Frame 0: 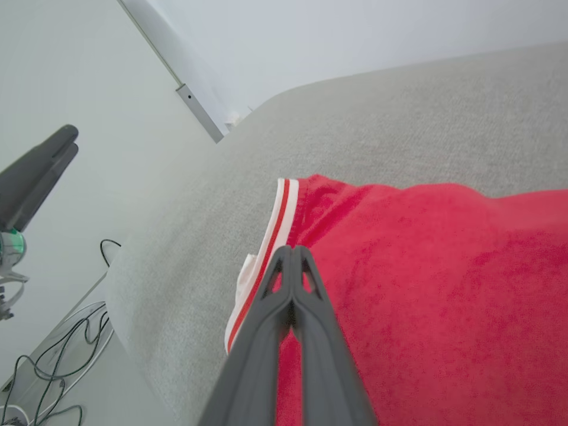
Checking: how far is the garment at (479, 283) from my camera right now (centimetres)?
14.2 cm
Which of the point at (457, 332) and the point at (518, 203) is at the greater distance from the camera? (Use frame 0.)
the point at (518, 203)
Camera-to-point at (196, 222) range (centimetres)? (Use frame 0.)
34.5 cm
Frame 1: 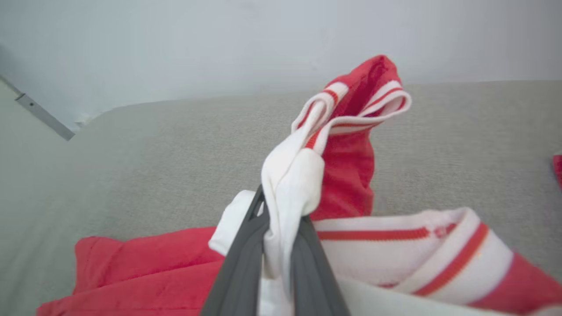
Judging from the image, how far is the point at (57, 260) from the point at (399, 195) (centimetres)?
44.1 cm
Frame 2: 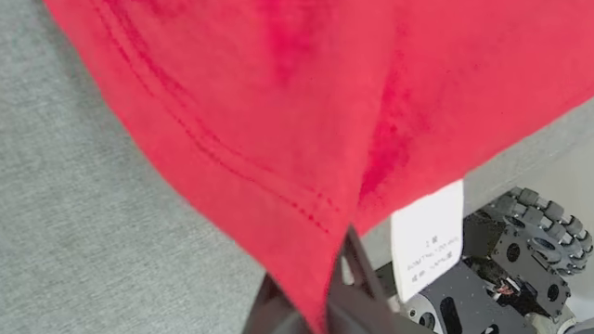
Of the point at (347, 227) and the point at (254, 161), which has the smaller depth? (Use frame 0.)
the point at (347, 227)
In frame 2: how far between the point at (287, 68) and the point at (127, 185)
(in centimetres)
6.7 cm
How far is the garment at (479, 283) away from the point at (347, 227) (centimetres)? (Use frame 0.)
7.6 cm
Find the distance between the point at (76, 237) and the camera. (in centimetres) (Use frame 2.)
15.2 cm
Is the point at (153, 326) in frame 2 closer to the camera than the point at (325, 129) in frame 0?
yes
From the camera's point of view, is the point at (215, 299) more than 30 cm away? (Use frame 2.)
no
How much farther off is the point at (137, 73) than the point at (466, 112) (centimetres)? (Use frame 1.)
45.6 cm
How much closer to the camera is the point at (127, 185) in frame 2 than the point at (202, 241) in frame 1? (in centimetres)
5.6 cm
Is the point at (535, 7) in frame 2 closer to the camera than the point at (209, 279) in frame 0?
yes
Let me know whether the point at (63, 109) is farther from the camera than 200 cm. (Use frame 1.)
no
